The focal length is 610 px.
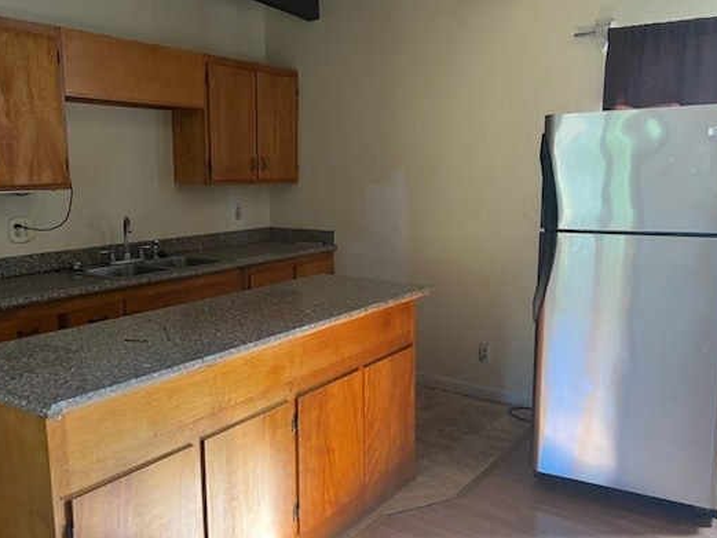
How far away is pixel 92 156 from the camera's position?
3.56 m

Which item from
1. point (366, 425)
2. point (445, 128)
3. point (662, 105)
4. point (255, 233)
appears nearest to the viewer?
point (366, 425)

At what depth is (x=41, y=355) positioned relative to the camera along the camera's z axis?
1.67 m

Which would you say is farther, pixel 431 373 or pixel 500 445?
pixel 431 373

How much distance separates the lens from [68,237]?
348cm

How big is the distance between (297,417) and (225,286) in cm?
168

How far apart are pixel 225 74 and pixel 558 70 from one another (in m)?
2.04

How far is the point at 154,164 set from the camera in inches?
155

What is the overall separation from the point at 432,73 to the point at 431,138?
41cm

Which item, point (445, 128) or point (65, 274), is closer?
point (65, 274)

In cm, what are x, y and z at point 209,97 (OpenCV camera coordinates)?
(-94, -109, 385)

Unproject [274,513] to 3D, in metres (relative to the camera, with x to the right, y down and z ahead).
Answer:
(-0.29, 0.84, 2.08)

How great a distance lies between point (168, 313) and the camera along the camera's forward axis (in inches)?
86.5

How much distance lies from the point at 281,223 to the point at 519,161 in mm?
1956

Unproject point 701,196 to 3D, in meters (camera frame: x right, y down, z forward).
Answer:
(1.34, -0.28, 2.46)

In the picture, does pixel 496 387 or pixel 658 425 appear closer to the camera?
pixel 658 425

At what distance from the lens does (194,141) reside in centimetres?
392

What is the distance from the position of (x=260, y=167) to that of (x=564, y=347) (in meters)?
2.49

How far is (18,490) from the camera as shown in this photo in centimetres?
147

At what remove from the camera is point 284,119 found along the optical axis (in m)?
4.48

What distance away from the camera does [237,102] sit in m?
4.05

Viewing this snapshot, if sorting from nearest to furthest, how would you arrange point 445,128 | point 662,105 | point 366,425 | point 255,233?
point 366,425
point 662,105
point 445,128
point 255,233

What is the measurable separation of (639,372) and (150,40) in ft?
11.0
